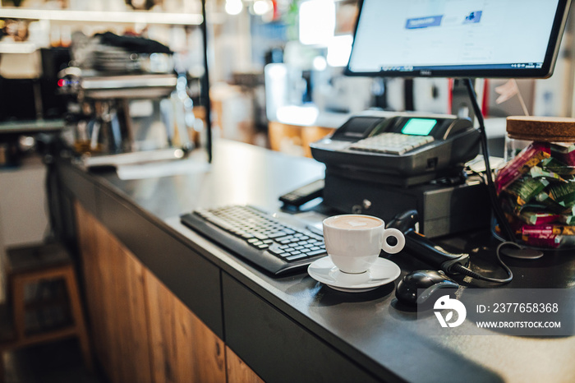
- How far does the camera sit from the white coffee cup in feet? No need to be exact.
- The white coffee cup sits about 4 feet away.
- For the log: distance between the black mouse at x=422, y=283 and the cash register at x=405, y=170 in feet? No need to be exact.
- Somewhere around 1 foot.
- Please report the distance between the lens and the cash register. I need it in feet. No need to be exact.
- Depth: 5 feet.
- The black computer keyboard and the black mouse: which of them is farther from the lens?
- The black computer keyboard is the farther one.
